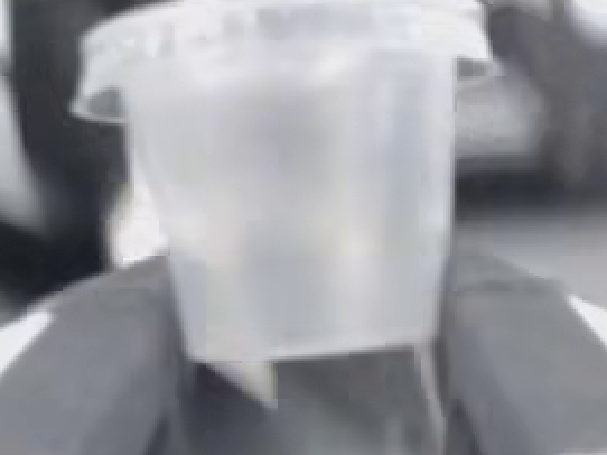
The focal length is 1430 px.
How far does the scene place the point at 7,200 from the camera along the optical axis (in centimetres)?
55.4

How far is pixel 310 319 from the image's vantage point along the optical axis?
108 millimetres

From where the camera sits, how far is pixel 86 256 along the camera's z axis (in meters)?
0.539

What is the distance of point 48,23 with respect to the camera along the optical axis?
56.5 centimetres

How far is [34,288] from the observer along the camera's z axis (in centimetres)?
53.7

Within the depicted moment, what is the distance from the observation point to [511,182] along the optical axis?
579 mm
